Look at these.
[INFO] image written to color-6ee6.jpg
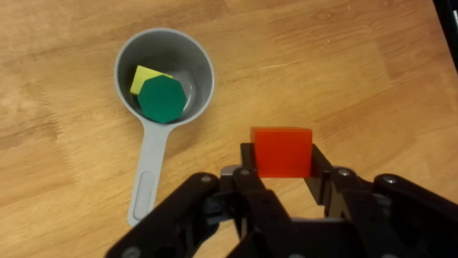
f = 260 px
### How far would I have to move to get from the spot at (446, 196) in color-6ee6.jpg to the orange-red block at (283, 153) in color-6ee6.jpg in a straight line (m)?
around 0.400 metres

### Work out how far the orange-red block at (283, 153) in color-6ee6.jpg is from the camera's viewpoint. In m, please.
around 0.159 metres

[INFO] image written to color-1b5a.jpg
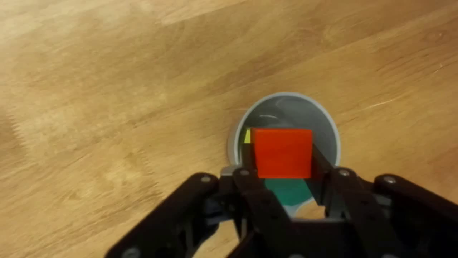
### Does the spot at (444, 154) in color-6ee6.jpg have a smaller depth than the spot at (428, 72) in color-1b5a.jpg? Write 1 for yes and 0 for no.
0

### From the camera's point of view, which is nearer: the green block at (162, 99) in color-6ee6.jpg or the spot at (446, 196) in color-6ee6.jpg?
the green block at (162, 99) in color-6ee6.jpg

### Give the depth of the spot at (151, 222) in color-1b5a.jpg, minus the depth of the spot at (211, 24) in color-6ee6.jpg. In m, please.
-0.217 metres

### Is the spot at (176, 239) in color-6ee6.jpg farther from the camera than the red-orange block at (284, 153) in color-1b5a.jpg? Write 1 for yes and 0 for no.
0

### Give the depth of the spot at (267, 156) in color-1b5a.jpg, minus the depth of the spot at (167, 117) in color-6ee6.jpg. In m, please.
-0.060 metres

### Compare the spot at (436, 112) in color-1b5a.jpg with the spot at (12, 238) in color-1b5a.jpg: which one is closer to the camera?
the spot at (12, 238) in color-1b5a.jpg

